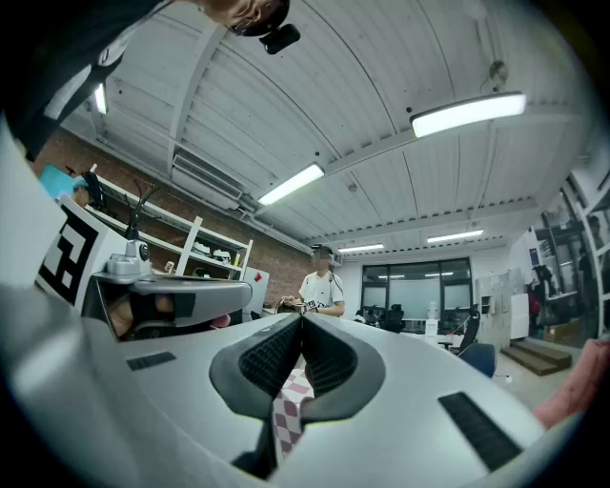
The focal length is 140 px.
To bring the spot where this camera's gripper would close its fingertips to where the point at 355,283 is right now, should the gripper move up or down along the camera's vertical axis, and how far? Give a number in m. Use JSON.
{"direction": "down", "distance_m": 1.478}

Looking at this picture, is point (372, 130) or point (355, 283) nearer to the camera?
point (372, 130)

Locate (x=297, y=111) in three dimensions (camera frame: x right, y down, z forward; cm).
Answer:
(-7.9, -142.7, 123.9)

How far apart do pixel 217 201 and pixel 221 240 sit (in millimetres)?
853

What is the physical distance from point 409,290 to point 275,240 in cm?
445.9

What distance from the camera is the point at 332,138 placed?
1.503 meters

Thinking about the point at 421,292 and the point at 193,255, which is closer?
the point at 193,255

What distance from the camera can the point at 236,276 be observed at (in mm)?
2535

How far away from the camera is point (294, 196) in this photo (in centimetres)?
272.9

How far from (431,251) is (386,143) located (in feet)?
13.193

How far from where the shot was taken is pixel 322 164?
190.0 cm

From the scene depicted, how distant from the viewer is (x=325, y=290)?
1406 mm

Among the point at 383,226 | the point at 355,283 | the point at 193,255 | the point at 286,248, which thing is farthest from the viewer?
the point at 355,283

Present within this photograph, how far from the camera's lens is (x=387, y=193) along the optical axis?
7.116 feet

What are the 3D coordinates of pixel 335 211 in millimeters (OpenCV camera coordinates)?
(627, -651, 2937)

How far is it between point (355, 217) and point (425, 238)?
222.1 centimetres

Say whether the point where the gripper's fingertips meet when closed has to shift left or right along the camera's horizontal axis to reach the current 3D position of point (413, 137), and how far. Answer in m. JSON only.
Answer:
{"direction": "right", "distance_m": 1.084}

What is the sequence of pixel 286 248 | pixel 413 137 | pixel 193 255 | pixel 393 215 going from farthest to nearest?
1. pixel 286 248
2. pixel 393 215
3. pixel 193 255
4. pixel 413 137

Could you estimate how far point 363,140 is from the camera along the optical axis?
1.431m

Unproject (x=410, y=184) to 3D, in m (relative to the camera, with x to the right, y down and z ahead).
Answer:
(1.633, -0.897, 1.850)

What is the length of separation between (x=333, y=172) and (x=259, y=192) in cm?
158.8

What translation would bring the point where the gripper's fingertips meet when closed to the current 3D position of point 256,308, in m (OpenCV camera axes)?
(-0.940, 1.249, 2.491)

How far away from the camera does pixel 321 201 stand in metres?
2.725

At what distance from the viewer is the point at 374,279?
486.2 centimetres

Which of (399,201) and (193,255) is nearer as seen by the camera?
(193,255)

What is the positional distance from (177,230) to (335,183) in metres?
2.958

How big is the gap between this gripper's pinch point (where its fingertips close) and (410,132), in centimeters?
189.7
